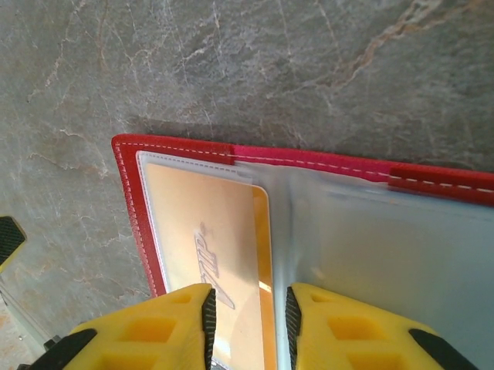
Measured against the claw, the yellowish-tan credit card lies left.
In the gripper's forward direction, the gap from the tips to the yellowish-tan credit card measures 0.016 m.
